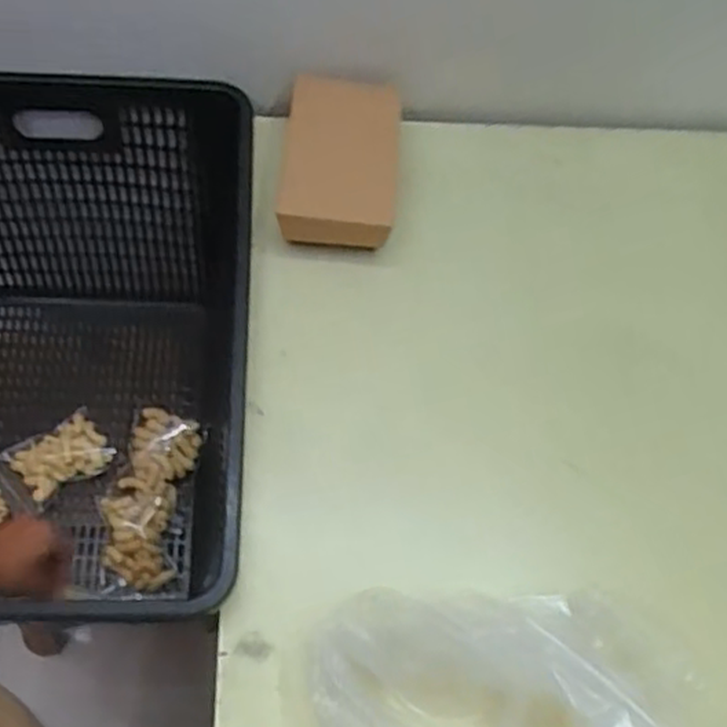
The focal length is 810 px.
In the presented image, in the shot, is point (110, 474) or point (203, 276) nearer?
point (110, 474)

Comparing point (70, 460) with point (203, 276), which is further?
point (203, 276)

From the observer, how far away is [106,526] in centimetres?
91.0

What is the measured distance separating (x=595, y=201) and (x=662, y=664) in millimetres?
474

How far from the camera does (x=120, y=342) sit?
106.9 centimetres

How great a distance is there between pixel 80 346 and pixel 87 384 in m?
0.06

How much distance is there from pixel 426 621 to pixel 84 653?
91.3 cm

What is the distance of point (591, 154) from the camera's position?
2.950ft

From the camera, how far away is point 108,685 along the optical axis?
49.44 inches

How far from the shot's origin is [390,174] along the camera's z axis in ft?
2.97

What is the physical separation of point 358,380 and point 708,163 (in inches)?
16.18

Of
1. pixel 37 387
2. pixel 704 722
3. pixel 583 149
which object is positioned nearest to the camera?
pixel 704 722

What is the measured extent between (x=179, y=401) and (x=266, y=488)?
0.36 metres

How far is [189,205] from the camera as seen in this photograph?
3.270ft

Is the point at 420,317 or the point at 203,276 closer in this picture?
the point at 420,317

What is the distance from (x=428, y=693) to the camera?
60.1 centimetres

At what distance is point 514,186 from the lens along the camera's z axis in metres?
0.89

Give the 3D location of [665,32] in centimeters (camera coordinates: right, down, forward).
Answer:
(29.9, -32.7, 88.6)

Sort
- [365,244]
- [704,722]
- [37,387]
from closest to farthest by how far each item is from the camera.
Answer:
1. [704,722]
2. [365,244]
3. [37,387]

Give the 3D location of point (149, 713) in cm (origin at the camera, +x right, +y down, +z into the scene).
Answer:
(-35.2, 57.5, 124.3)

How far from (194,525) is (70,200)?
16.57 inches

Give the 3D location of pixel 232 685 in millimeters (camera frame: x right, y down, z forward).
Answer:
(-102, 248, 592)

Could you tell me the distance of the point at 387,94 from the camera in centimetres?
88.9
